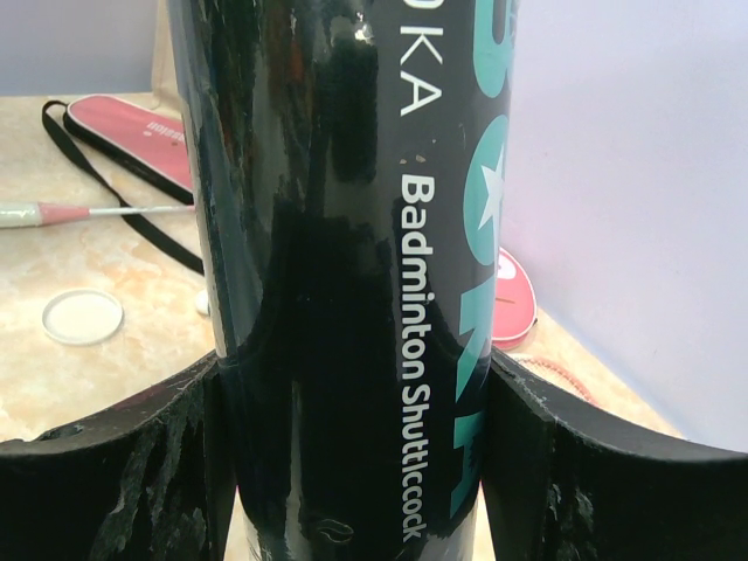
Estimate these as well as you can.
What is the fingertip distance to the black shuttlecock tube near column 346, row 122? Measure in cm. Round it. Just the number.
9
